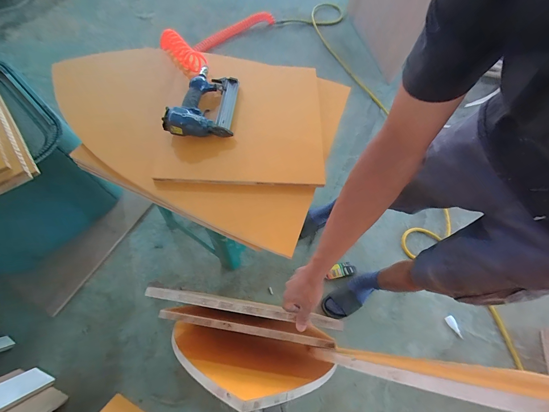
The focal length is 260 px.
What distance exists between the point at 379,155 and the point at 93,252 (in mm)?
1201

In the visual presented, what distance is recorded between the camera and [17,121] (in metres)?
0.874

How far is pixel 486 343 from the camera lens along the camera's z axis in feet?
3.410

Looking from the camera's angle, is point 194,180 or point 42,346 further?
point 42,346

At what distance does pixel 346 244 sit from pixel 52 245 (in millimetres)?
1095

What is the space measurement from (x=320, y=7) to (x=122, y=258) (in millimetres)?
1959

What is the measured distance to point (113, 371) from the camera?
930mm

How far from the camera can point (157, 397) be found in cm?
89.1

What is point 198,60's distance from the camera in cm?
78.1

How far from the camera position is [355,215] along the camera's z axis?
0.409m

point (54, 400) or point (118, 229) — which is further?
point (118, 229)

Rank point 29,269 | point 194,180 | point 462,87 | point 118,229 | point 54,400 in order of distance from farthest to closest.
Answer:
point 118,229
point 29,269
point 54,400
point 194,180
point 462,87

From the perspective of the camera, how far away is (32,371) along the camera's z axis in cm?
88.6

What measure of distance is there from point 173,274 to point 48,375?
504 mm

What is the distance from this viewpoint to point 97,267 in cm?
108.7

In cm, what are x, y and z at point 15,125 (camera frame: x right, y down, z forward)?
(-84.3, -26.1, 84.3)

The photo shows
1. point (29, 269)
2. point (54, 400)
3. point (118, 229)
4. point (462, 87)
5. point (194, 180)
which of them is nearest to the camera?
point (462, 87)

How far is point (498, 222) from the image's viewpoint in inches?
18.54

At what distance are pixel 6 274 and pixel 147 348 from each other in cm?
54.0

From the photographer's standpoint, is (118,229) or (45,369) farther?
(118,229)

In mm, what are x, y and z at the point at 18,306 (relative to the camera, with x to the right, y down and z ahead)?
(-904, 355, 916)

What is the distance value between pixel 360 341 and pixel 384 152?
0.941m

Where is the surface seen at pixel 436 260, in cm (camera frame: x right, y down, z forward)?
(37.9, 12.6, 60.5)
